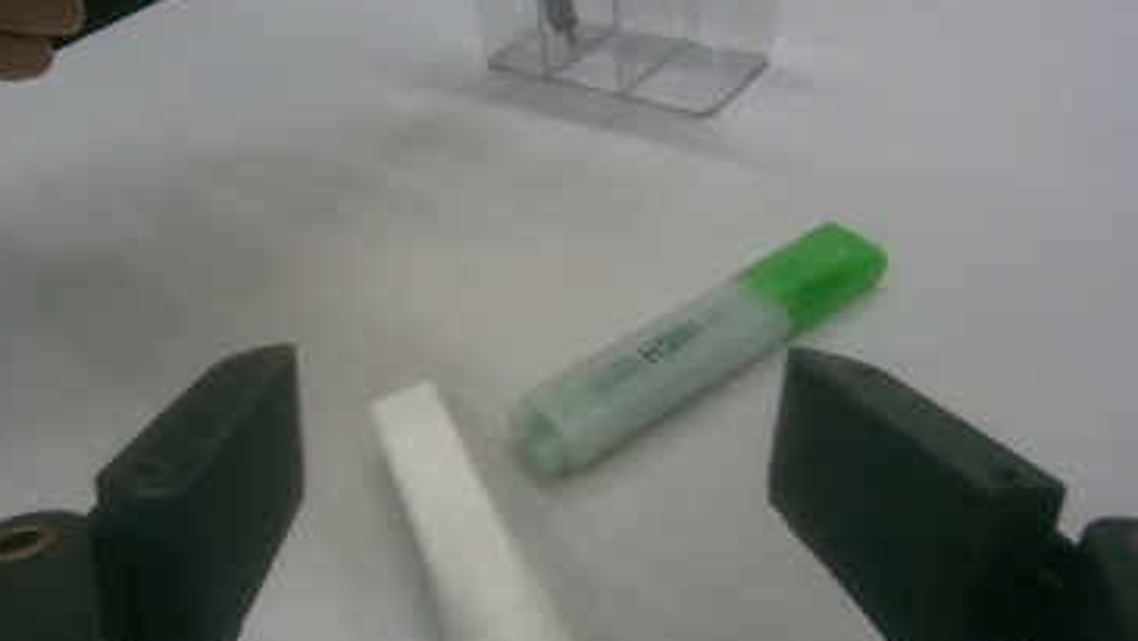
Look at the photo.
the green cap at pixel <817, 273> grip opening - 0.9 inches
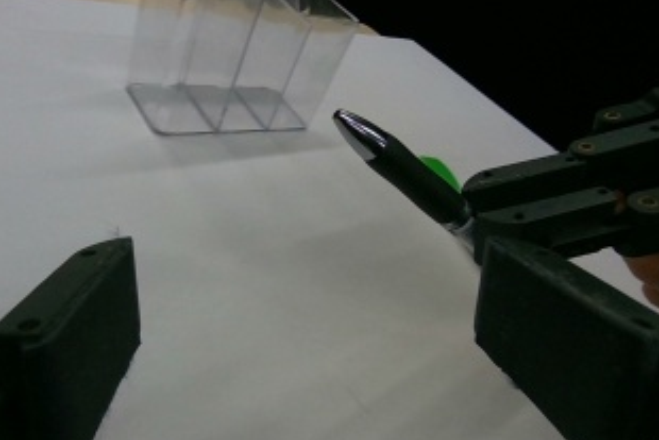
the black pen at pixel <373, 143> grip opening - 0.4 inches
